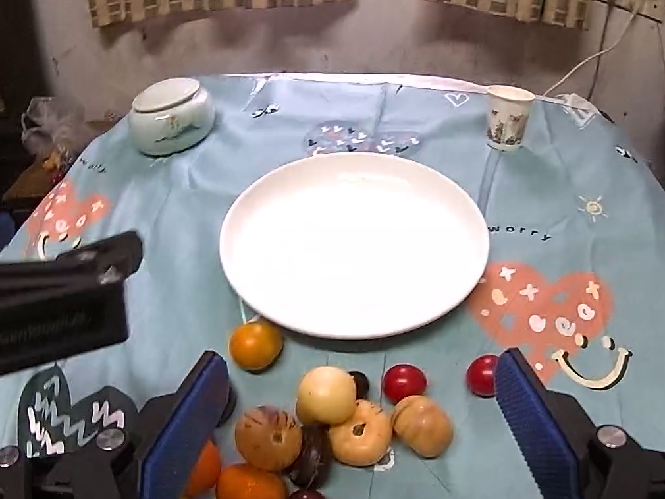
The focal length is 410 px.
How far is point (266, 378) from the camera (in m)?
0.30
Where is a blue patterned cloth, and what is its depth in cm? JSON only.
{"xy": [577, 214], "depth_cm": 43.8}
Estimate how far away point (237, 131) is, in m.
0.57
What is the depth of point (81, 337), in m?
0.09
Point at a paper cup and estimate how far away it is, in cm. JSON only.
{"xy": [507, 104], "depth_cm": 50.3}
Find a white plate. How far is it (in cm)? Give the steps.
Pixel: (336, 244)
Opposite edges: (220, 246), (488, 246)
Span in pixels = 488 − 220 = 268 px
Physical span ≈ 25.1 cm
Distance from the camera = focal length × physical span / span in pixels = 410 × 25.1 / 268 = 38.4 cm
